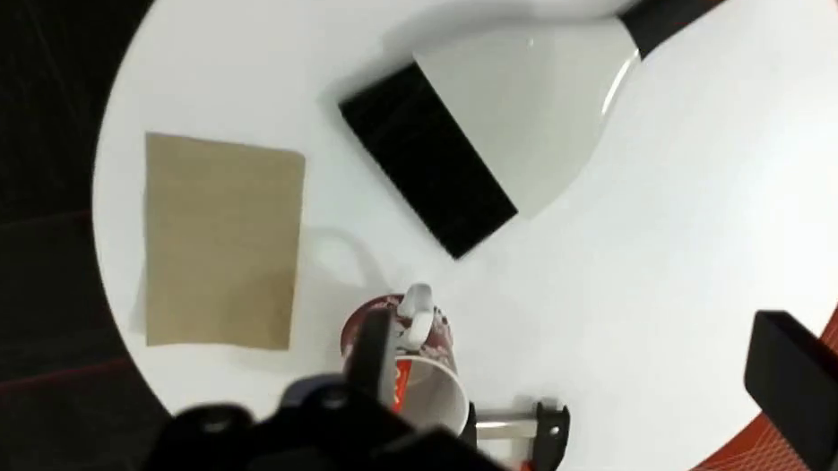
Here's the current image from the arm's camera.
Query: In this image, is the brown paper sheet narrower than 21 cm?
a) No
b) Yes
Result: b) Yes
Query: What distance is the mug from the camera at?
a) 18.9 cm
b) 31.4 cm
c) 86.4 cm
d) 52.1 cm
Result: d) 52.1 cm
